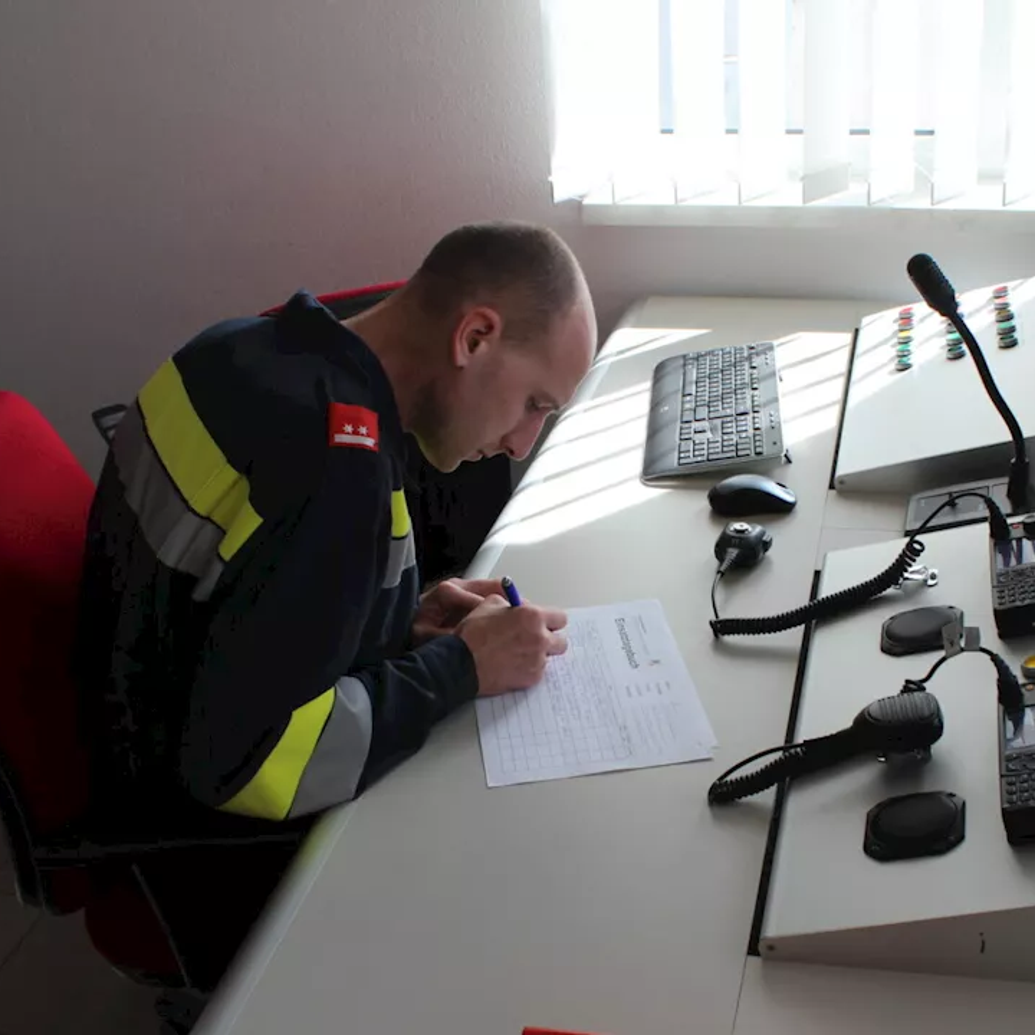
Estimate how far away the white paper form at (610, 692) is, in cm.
129.4
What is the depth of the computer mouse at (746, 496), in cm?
164.8
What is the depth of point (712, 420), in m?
1.89
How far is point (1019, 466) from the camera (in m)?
1.55
